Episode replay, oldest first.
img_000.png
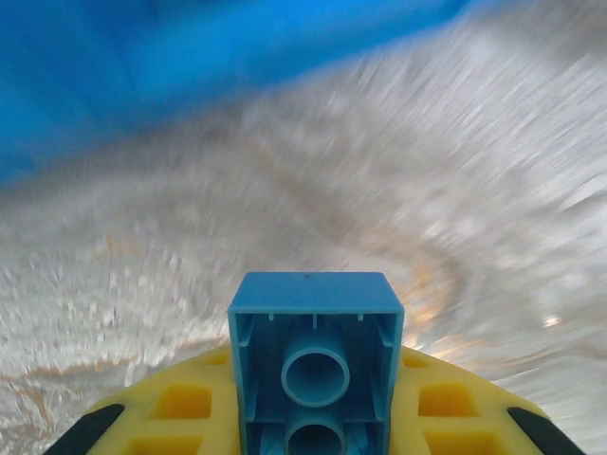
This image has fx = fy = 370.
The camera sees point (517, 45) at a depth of 150 millimetres.
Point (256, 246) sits 156 millimetres from the camera.
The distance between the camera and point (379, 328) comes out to 72 millimetres.
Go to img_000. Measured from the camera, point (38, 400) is 161 millimetres away.
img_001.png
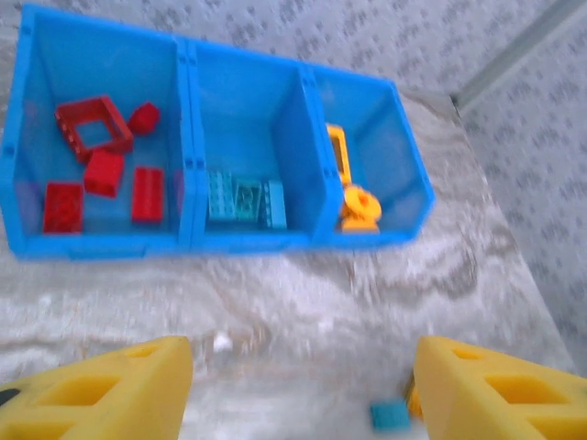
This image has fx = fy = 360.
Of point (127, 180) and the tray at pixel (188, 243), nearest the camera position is the tray at pixel (188, 243).
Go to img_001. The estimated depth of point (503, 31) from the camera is 693 millimetres.
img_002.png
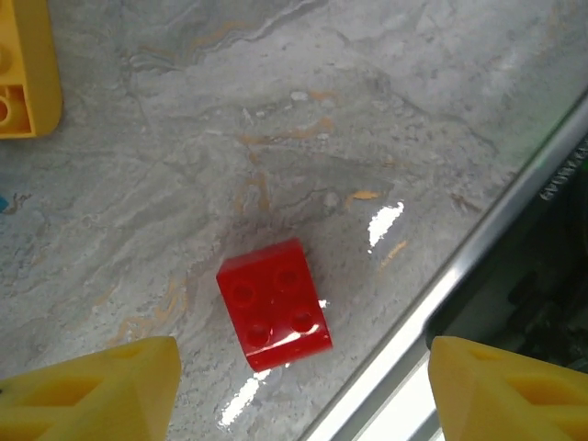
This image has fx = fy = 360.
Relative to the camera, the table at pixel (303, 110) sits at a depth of 136 millimetres.
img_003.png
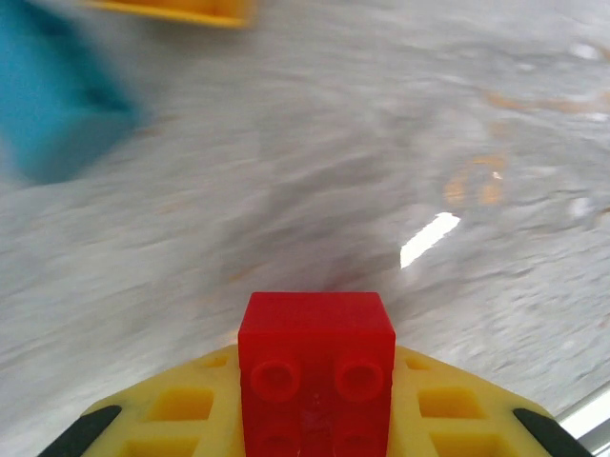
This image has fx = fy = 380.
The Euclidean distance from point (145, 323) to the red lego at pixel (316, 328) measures 64 millimetres.
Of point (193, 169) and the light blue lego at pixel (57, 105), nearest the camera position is the light blue lego at pixel (57, 105).
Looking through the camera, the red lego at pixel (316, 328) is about 75 millimetres away.
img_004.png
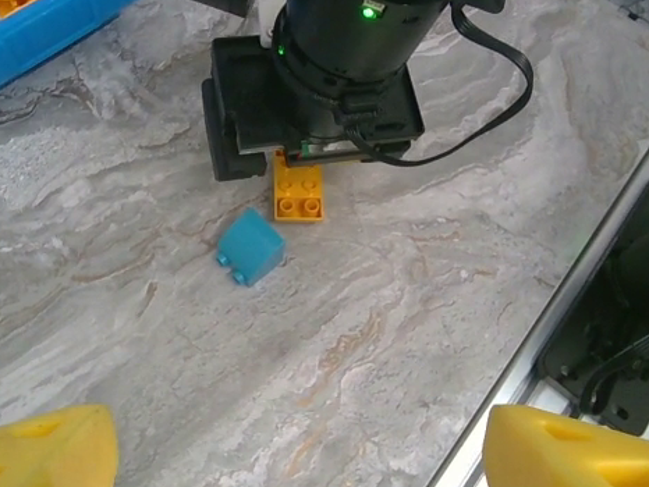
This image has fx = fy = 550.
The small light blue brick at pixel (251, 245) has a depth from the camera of 331 millimetres.
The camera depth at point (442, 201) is 393 millimetres.
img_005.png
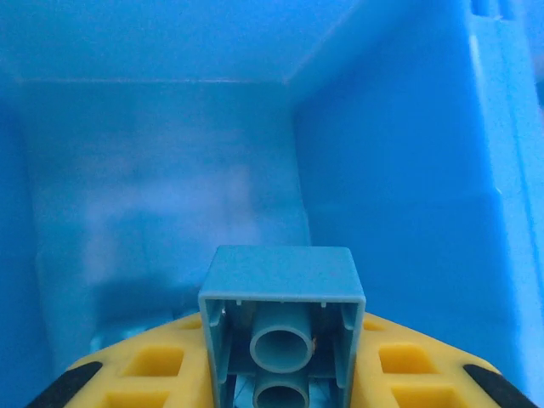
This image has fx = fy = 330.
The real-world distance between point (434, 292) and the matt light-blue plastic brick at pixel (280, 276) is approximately 62 millimetres.
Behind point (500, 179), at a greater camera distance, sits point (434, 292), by 21 millimetres.
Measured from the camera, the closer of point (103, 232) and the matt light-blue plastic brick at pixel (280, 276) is the matt light-blue plastic brick at pixel (280, 276).
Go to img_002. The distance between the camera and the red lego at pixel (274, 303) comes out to 126 millimetres.
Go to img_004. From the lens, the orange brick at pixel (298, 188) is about 360 millimetres away.
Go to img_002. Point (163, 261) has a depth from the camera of 141 millimetres.
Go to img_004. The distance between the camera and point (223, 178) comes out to 297 millimetres.
